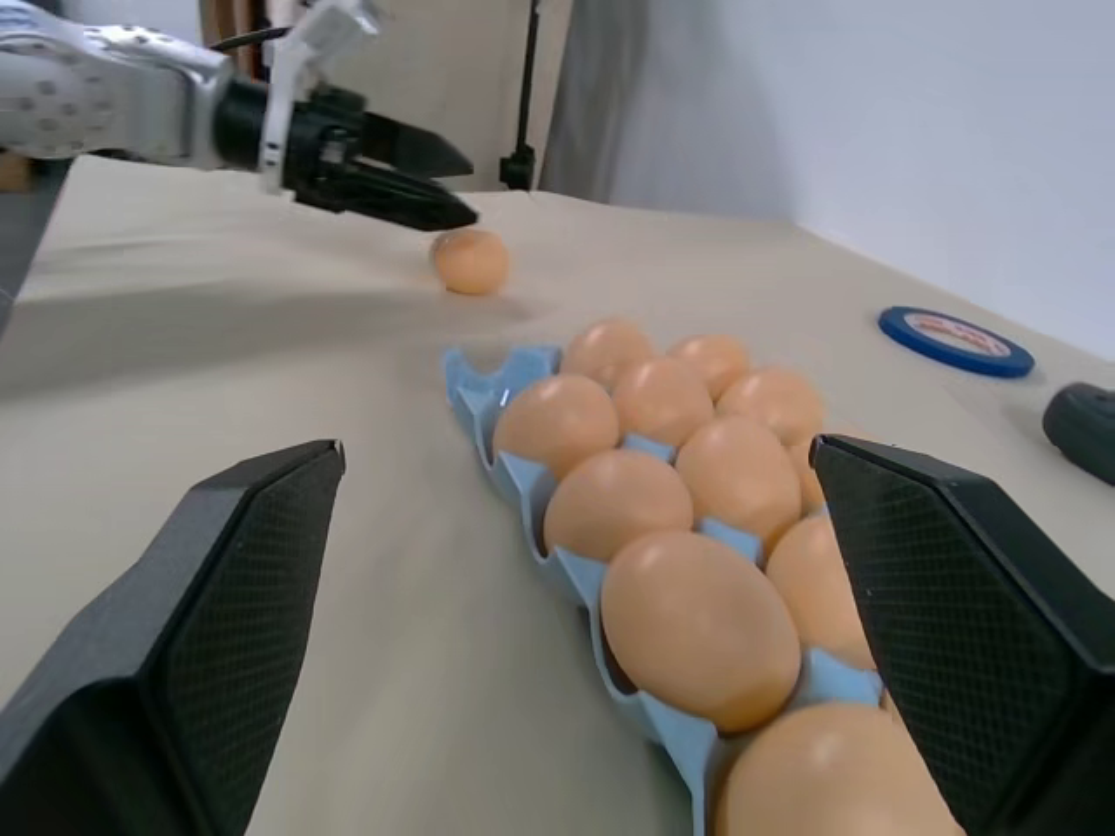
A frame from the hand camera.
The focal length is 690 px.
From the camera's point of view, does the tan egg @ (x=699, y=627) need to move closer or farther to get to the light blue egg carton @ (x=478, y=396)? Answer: farther
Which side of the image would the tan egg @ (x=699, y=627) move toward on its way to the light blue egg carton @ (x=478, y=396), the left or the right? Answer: left
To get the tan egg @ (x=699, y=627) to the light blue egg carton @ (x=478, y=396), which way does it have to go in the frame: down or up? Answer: up
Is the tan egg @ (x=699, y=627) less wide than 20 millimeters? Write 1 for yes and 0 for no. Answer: 0
